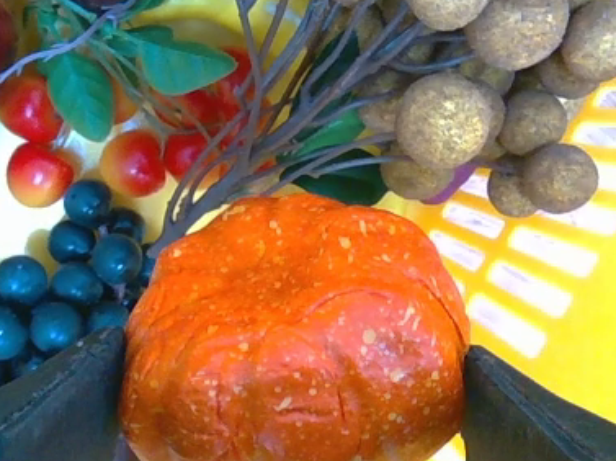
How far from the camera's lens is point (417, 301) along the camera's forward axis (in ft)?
0.40

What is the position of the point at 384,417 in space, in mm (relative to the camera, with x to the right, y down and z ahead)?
(14, 34, 114)

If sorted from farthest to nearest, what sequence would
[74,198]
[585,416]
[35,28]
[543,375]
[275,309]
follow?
[74,198] → [35,28] → [543,375] → [275,309] → [585,416]

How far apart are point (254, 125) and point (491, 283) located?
0.10m

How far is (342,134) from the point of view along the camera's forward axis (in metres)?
0.22

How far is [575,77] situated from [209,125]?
0.12 meters

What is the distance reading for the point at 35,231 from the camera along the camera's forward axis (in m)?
0.25

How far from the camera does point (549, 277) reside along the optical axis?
8.24 inches

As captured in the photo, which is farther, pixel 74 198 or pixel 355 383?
pixel 74 198

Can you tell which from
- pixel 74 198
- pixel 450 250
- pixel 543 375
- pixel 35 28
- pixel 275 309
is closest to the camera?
pixel 275 309

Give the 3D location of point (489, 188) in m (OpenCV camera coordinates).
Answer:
(0.064, -0.014, 0.229)

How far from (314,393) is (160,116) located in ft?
0.52

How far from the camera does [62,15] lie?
0.20 m

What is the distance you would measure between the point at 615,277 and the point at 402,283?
0.316 ft

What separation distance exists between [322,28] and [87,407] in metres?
0.13

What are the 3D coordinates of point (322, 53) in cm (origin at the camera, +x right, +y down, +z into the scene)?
(0.5, -5.7, 20.9)

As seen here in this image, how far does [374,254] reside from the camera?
12.9 cm

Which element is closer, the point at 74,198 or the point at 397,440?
the point at 397,440

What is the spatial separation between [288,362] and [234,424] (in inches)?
0.60

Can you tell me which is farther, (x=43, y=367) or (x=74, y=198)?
(x=74, y=198)

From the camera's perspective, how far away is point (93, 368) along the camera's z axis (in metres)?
0.12

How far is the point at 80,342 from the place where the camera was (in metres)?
0.13

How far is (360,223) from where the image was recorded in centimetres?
13.6
